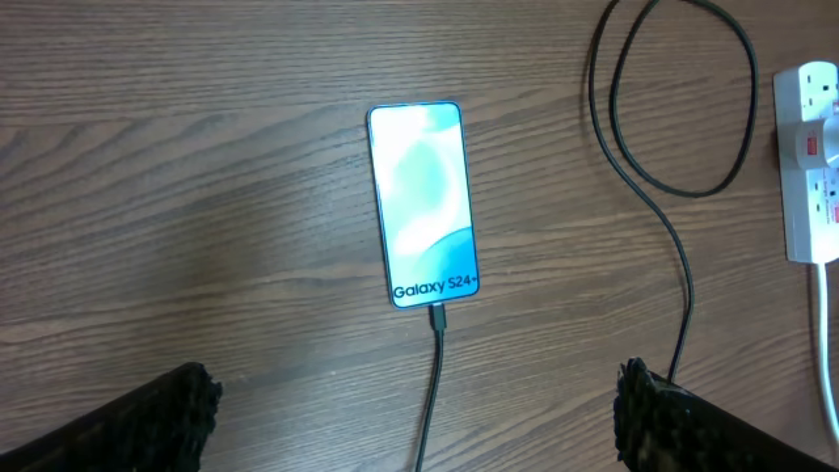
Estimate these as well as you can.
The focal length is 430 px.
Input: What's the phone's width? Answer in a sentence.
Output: My estimate is 7.5 cm.
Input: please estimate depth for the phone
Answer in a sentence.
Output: That's 33.2 cm.
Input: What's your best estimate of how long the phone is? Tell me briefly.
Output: Roughly 15.7 cm at its longest.
